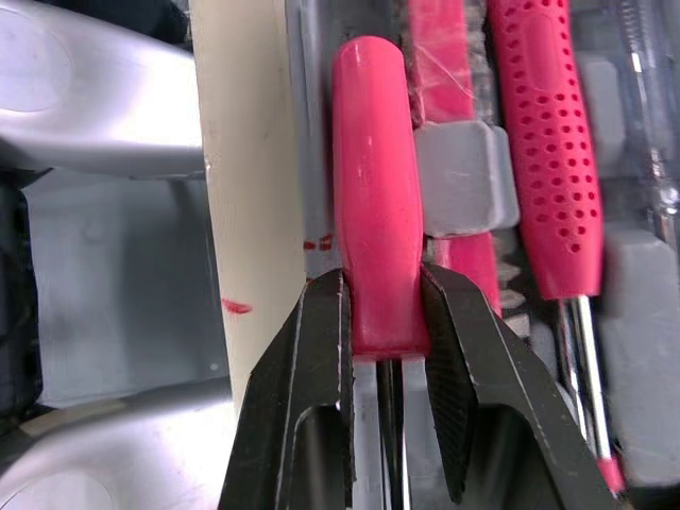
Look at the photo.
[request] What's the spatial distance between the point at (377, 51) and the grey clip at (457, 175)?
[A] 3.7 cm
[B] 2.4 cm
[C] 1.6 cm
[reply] [A]
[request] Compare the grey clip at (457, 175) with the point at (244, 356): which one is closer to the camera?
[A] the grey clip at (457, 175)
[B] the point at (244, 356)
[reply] [A]
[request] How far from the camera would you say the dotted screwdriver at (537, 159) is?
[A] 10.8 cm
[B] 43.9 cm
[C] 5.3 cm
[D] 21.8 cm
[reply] [A]
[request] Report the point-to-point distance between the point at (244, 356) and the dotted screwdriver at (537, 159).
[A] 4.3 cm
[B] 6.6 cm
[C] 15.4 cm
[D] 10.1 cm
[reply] [D]
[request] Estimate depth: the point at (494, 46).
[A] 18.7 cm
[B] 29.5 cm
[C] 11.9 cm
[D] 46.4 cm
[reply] [C]
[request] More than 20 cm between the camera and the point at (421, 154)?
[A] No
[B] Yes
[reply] [A]
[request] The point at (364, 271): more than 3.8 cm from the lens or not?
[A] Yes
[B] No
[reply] [A]
